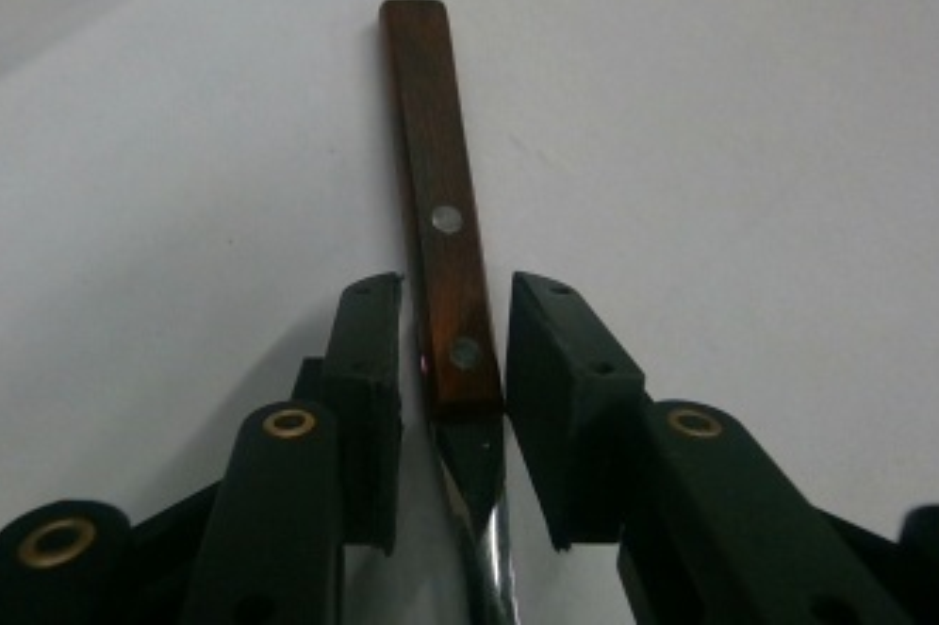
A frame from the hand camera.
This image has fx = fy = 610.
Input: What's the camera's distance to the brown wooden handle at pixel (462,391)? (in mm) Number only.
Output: 89
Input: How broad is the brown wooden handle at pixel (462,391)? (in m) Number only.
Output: 0.013
